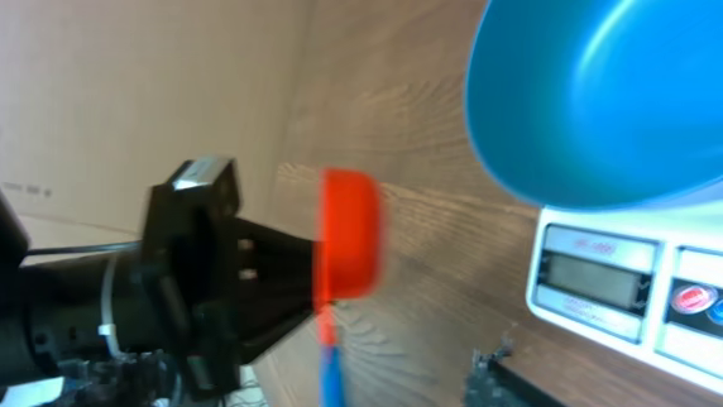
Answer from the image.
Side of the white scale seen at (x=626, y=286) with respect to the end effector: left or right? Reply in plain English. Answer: Aligning the TCP with the white scale seen at (x=626, y=286) requires a shift to the right.
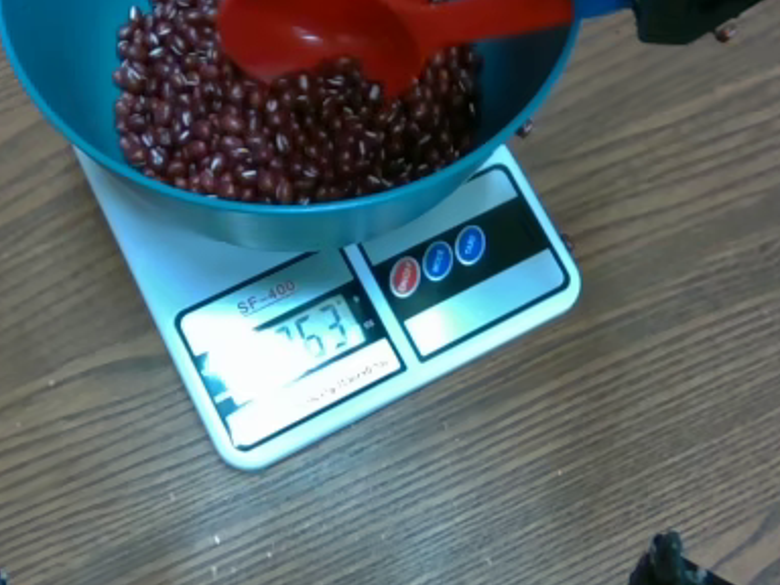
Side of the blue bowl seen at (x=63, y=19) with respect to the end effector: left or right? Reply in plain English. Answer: Aligning the TCP with the blue bowl seen at (x=63, y=19) requires a shift to the left.
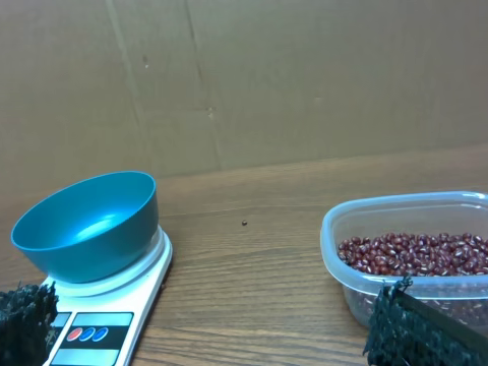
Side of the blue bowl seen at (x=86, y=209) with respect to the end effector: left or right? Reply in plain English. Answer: Aligning the TCP with the blue bowl seen at (x=86, y=209) requires a shift to the left.
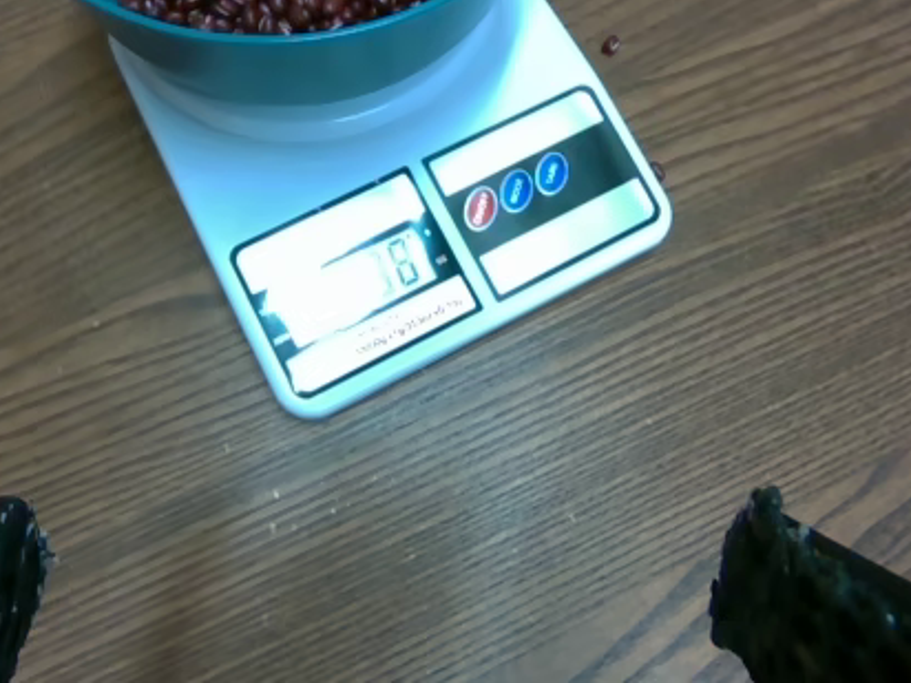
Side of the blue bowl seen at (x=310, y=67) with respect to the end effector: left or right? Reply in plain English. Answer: Aligning the TCP with the blue bowl seen at (x=310, y=67) requires a shift to the left.
